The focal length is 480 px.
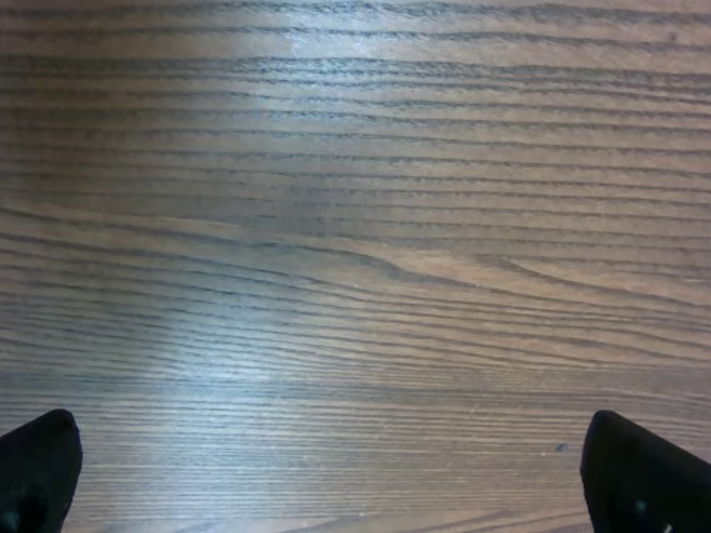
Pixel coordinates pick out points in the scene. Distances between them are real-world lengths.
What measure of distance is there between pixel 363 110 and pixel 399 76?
0.018 m

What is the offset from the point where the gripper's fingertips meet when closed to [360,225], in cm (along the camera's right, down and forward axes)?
(0.9, -5.1, 10.3)

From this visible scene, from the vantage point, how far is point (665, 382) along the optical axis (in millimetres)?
288

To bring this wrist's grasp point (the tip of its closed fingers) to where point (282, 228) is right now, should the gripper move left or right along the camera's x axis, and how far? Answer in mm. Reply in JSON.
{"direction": "left", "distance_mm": 22}

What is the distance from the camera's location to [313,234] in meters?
0.194

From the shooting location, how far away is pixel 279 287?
200 mm

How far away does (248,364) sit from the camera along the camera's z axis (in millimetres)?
211

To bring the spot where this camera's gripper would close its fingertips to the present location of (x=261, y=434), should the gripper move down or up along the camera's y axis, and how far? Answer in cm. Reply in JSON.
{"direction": "down", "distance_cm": 4.7}

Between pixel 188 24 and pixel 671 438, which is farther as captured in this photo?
pixel 671 438

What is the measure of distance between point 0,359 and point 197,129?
122 millimetres

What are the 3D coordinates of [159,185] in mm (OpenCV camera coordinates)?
(-72, -29, 170)

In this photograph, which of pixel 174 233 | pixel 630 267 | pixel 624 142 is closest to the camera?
pixel 174 233

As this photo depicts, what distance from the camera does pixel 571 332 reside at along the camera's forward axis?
252mm

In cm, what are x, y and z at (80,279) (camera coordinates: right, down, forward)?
(-10.5, 0.5, 17.6)

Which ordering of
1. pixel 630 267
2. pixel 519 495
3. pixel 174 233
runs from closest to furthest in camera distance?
1. pixel 174 233
2. pixel 630 267
3. pixel 519 495

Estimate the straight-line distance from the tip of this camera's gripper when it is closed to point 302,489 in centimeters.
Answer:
17.9

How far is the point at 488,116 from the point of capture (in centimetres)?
19.2

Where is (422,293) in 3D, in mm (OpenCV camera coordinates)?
(30, 12, 219)

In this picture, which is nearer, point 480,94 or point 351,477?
point 480,94

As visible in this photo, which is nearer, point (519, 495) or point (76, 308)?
point (76, 308)

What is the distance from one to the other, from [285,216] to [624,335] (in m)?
0.194

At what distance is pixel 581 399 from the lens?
27.6 centimetres

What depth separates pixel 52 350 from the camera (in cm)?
18.5

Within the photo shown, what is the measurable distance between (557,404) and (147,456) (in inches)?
8.52

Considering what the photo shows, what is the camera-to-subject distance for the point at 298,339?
21.2 centimetres

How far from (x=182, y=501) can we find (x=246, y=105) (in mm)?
193
